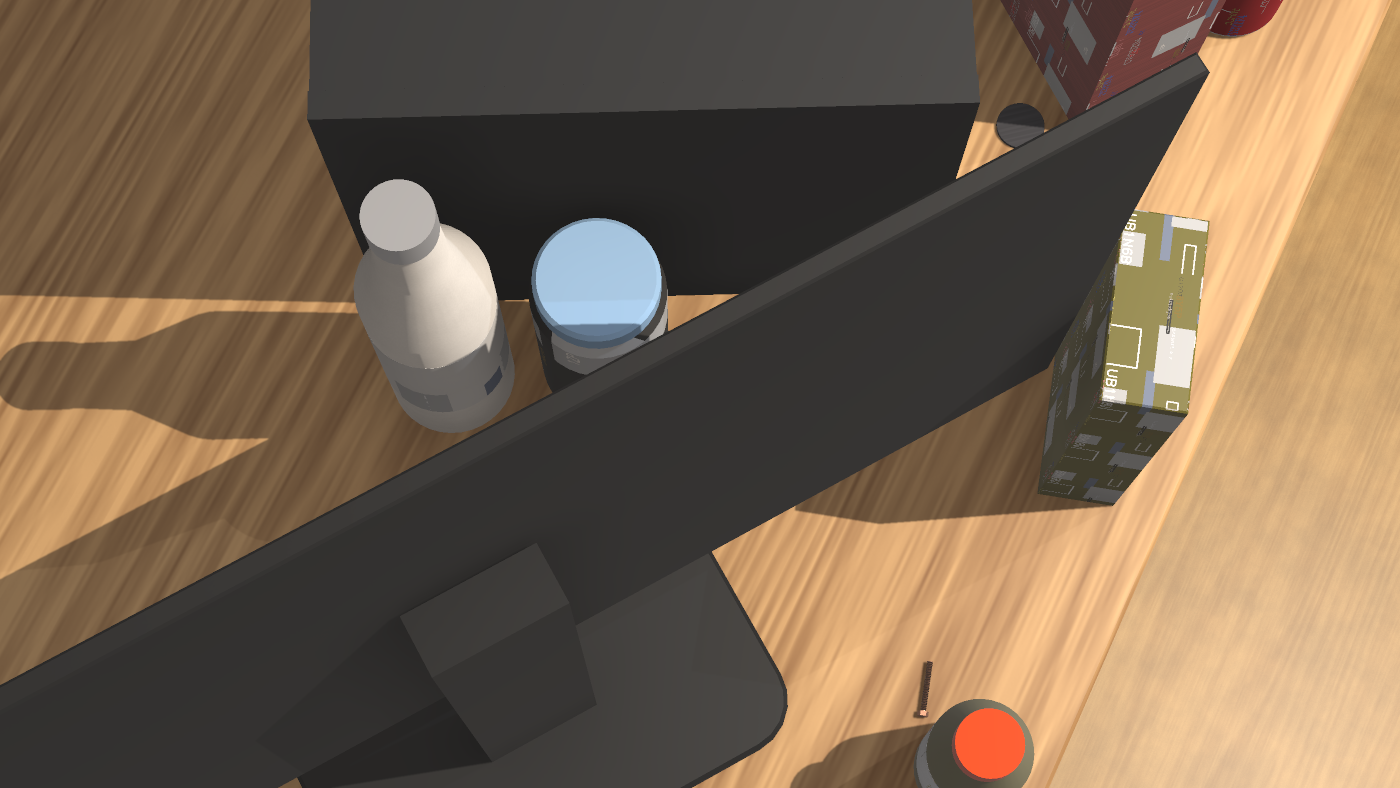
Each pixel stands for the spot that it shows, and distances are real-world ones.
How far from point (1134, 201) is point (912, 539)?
314 mm

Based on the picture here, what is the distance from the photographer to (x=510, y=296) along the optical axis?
1.15 meters

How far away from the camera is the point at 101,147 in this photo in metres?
1.18

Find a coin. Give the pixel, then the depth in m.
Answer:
(1019, 124), 1.181 m

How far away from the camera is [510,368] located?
1.12 m

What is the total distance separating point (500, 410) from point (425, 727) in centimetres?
15.9

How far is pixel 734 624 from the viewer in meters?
1.11

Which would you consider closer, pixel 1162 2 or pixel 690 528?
pixel 690 528

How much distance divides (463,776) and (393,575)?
1.074 feet

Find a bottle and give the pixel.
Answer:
(975, 748)

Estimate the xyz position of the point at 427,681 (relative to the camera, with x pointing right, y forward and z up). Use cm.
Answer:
(-11.4, 97.8, -12.0)

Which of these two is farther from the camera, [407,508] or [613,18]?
[613,18]

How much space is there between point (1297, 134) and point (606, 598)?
43.8 cm

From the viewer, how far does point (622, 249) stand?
1.02 metres

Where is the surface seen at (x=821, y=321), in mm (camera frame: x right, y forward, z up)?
(40, 771, 24)

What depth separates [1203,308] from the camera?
1.16 meters

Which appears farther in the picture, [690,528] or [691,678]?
[691,678]

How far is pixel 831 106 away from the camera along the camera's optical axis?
926mm

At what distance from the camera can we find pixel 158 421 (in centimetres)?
114.0
